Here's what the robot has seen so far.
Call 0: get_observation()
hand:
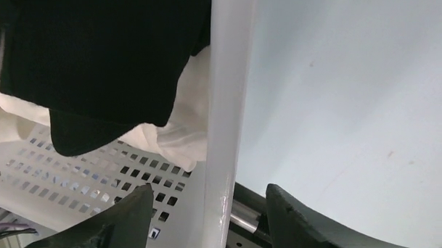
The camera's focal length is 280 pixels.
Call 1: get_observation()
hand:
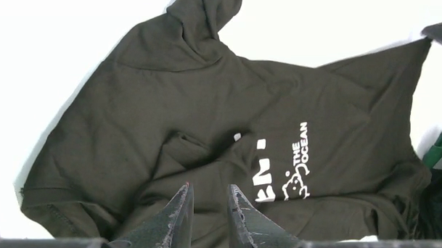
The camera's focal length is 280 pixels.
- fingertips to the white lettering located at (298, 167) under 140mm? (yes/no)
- no
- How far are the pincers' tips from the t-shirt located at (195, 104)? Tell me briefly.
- The distance from the fingertips to the t-shirt located at (195, 104) is 199mm.
